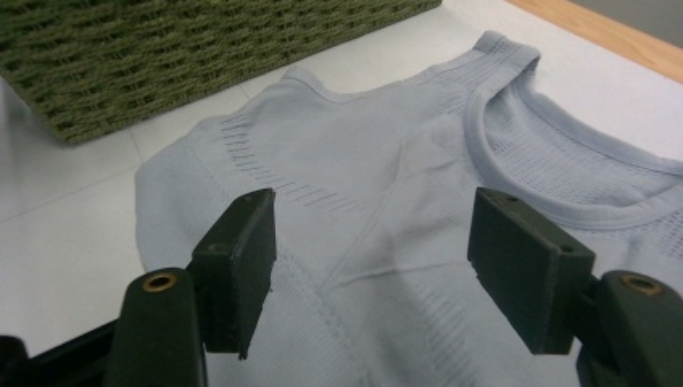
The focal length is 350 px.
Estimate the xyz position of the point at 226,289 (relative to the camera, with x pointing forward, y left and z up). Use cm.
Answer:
(6.9, 2.3, -1.9)

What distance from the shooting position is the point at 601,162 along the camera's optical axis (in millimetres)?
239

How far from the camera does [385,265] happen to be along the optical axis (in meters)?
0.190

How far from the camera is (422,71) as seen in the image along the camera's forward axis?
0.285m

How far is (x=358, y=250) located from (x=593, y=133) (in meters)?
0.192

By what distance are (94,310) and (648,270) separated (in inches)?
11.88

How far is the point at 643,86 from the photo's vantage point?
0.931 ft

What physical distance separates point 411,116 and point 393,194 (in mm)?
70

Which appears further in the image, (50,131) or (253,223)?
(50,131)

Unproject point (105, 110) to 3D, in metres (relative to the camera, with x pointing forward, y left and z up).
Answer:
(0.252, 0.170, 0.060)

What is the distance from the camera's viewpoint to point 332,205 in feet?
0.727

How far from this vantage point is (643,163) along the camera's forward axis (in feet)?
0.772

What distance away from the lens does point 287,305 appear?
0.182 meters

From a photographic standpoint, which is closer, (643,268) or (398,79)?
(643,268)

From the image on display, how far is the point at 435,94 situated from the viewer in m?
0.269

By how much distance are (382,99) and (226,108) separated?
12.4 cm
